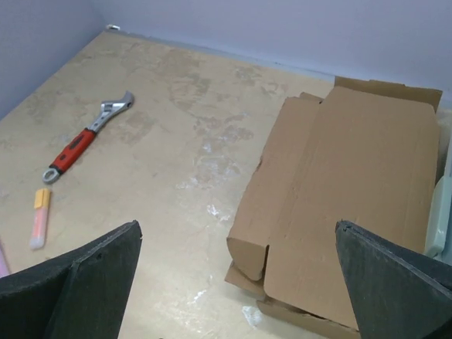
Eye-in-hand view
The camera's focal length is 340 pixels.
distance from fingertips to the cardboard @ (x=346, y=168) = 36 cm
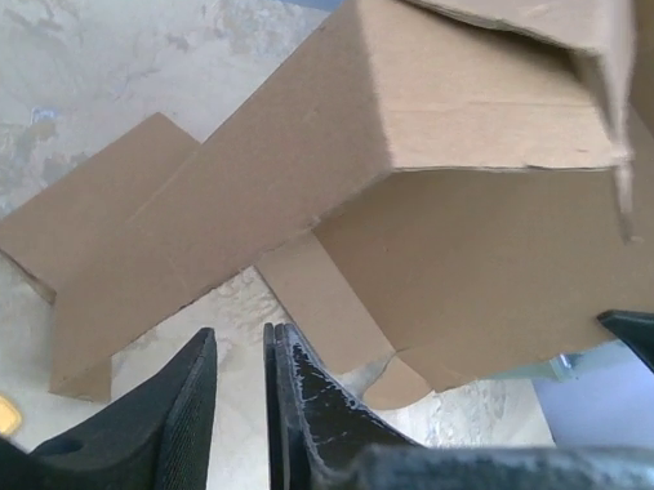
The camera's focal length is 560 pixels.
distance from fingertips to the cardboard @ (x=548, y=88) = 10 cm
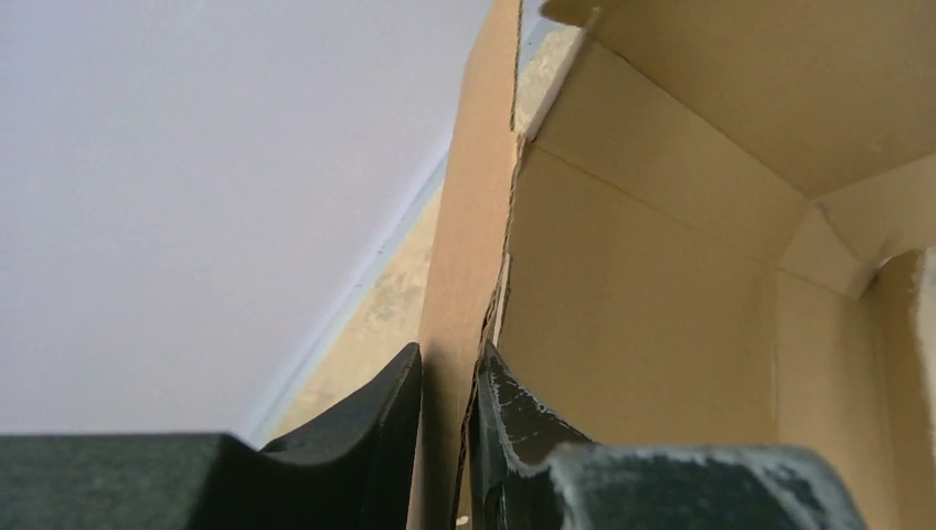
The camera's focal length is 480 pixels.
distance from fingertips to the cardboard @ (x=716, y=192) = 25 cm
